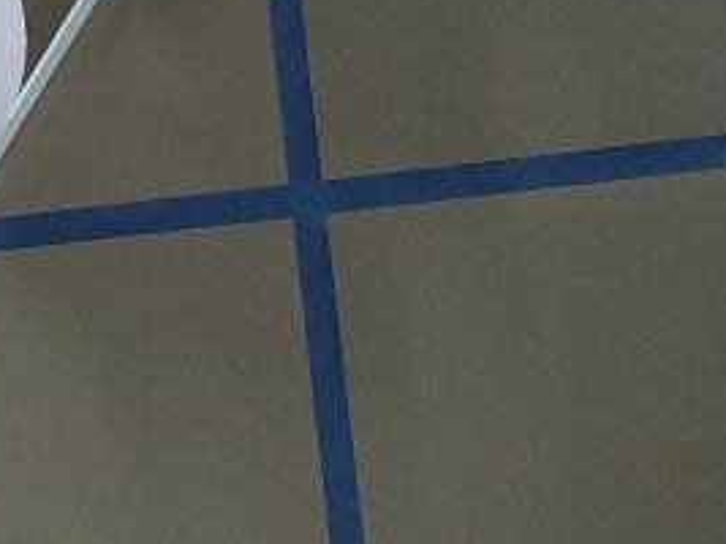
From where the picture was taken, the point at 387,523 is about 37 centimetres away.
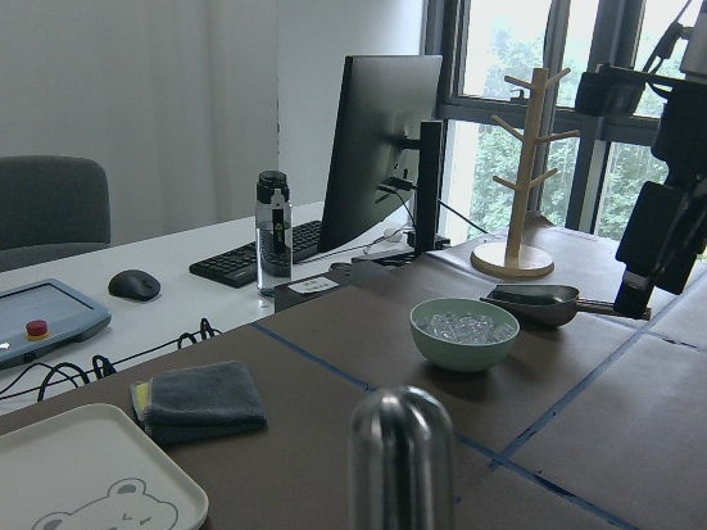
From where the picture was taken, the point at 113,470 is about 54 centimetres away.
